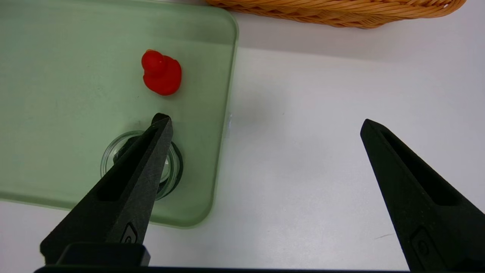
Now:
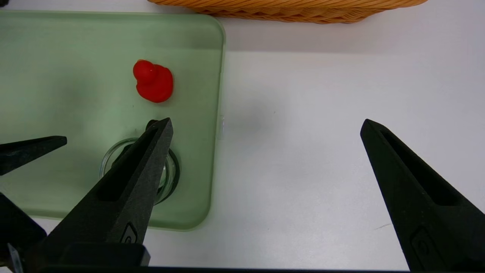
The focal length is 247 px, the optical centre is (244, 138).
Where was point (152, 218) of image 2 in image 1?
[153, 215]
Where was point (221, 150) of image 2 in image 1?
[227, 148]
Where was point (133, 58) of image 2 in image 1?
[141, 47]
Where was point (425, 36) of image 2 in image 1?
[440, 48]
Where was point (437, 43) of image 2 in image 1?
[452, 56]
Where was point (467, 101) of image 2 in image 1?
[476, 116]
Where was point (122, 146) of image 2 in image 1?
[125, 139]
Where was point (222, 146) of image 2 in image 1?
[228, 144]
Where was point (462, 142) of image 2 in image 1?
[468, 157]
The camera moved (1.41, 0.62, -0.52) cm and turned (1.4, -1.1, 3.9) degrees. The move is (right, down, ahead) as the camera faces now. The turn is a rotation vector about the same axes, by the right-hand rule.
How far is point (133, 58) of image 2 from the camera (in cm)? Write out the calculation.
Same point in image 1: (141, 47)
Lens distortion: small
With the camera's turn undone = (141, 47) rotated by (-1.4, 1.1, -3.9) degrees = (142, 61)
Disparity in x = 142 − 133 = 9 px, too small to triangulate
Estimated depth ≈ 32.6 cm
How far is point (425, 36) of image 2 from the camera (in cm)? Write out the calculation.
Same point in image 1: (440, 48)
Lens distortion: small
With the camera's turn undone = (440, 48) rotated by (-1.4, 1.1, -3.9) degrees = (440, 40)
Disparity in x = 440 − 425 = 15 px
Pixels from centre = 440 − 244 = 196 px
Depth = (focal length × move right − pixels from centre × move ahead) / disparity = (247 × 1.41 − 196 × (-0.52)) / 15 = (348.27 − (-101.92)) / 15 = 450.19 / 15 = 30.0 cm
